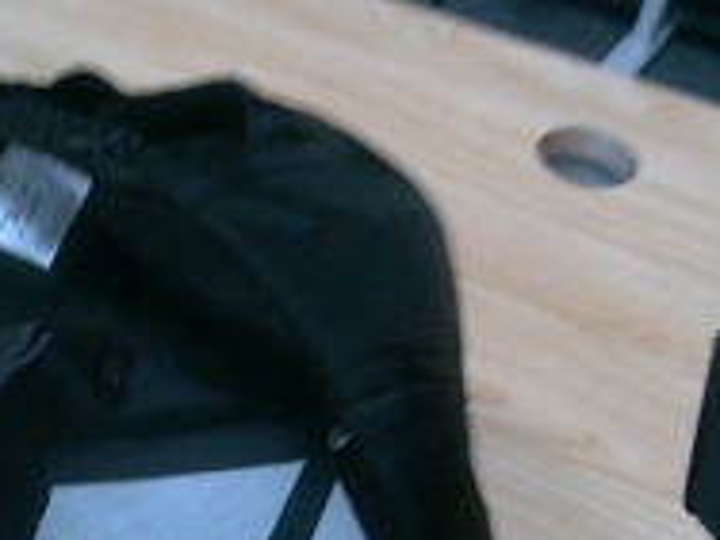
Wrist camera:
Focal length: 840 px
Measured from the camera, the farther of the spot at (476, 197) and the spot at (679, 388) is the spot at (476, 197).
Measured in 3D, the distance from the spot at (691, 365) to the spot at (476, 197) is 12.2cm.
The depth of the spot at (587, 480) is 29.3cm.
